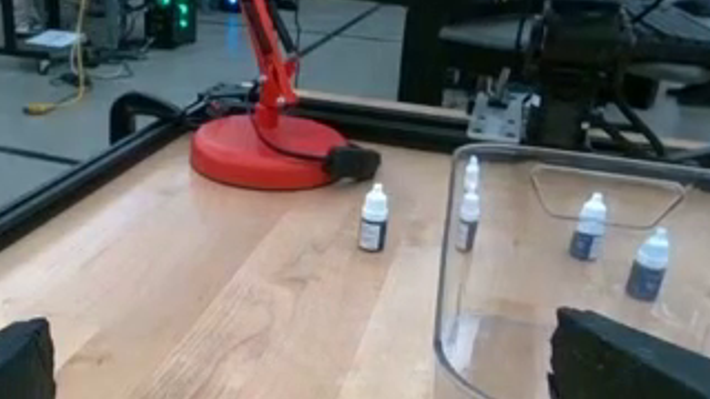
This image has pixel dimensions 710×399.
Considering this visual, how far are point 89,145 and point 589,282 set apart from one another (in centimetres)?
277.4

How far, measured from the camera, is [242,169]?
601mm

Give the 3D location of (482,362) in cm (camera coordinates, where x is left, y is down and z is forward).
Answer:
(-6.8, 9.0, 41.4)

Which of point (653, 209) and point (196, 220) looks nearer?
point (196, 220)

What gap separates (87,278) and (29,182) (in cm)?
232.7

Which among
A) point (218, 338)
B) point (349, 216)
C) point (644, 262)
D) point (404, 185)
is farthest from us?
point (404, 185)

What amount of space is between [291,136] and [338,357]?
0.29 metres

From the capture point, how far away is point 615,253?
22.06 inches

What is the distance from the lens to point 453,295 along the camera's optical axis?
47.5cm

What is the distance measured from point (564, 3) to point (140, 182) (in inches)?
16.31

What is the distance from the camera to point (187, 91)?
3746 mm

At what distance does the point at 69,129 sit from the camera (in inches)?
122.51

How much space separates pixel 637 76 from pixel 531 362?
0.61 metres

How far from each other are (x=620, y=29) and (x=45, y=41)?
3.91m

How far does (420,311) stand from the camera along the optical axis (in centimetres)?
45.5

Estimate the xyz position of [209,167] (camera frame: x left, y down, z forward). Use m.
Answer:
(0.127, -0.028, 0.612)

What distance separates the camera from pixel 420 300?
1.530 ft

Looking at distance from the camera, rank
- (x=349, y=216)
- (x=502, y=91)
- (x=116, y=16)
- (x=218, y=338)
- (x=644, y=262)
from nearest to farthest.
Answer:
(x=218, y=338)
(x=644, y=262)
(x=349, y=216)
(x=502, y=91)
(x=116, y=16)

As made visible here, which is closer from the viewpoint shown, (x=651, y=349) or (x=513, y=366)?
(x=651, y=349)

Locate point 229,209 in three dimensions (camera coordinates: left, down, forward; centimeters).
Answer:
(10.1, 0.8, 56.4)

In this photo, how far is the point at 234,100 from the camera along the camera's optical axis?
74.9cm

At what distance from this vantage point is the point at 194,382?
1.196 ft

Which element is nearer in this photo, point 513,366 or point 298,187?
point 513,366
